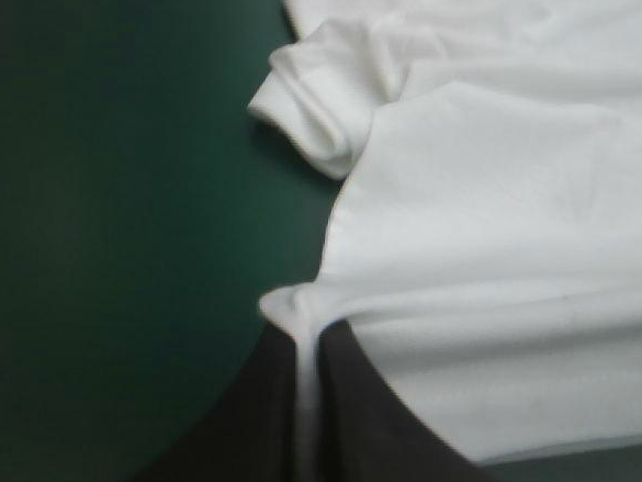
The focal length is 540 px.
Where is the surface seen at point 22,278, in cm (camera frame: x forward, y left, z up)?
(28.0, 15.4, -1.9)

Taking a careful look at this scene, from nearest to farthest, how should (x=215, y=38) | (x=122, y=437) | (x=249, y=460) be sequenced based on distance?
1. (x=249, y=460)
2. (x=122, y=437)
3. (x=215, y=38)

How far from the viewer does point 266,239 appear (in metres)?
0.291

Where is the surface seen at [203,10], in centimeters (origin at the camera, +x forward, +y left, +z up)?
(36.1, 8.0, 15.7)

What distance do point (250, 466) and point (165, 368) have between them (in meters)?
0.209

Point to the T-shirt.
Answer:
[486,199]

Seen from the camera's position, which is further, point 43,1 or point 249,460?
point 43,1

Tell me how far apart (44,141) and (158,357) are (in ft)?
0.498

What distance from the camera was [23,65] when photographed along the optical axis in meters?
0.340

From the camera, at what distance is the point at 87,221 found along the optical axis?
0.294 meters

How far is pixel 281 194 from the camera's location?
0.303 m

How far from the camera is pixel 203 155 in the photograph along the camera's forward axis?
31.4cm

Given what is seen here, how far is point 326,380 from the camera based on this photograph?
0.095m

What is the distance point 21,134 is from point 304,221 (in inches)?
7.01

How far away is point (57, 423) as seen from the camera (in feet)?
0.826

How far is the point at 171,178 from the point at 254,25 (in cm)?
12.5

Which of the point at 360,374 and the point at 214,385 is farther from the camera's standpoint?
the point at 214,385

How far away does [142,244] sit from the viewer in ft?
0.947
